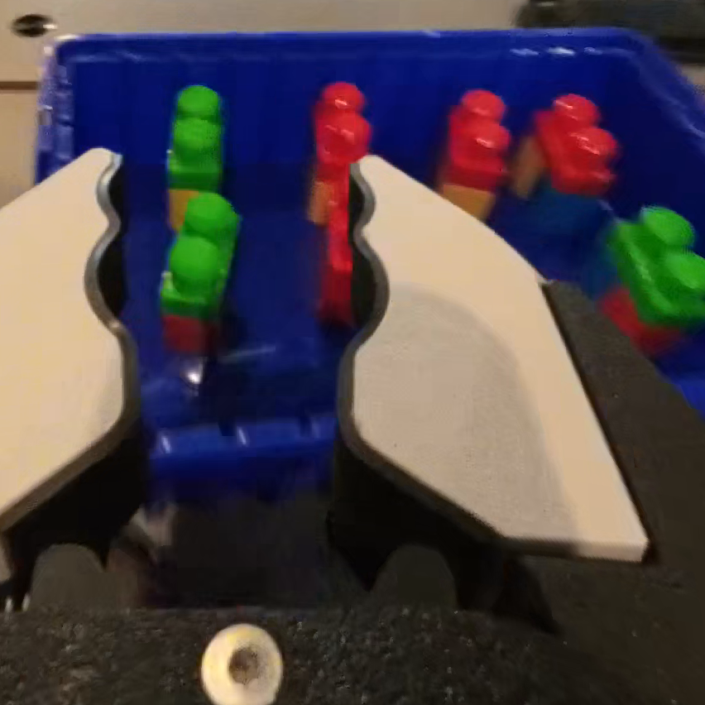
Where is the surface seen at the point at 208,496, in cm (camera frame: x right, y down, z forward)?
(-7.6, 6.8, 35.3)

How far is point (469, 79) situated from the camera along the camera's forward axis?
1.507 feet

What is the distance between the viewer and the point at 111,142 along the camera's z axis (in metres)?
0.420

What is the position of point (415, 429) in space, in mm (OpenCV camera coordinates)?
(6, 7, 76)

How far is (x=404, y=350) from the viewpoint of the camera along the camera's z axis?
85 mm

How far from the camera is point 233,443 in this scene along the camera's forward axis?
10.70 inches

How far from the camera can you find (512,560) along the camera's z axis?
0.226 feet

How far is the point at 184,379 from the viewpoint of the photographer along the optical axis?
0.379m

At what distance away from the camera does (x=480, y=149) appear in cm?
42.2

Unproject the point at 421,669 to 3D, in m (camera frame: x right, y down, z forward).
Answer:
(0.004, 0.022, 0.056)

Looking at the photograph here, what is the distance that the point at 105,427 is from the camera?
0.071m

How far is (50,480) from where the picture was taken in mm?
66
